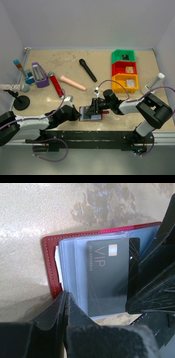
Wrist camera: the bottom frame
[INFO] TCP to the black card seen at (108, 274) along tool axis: 1.4cm
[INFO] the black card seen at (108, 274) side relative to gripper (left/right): Right
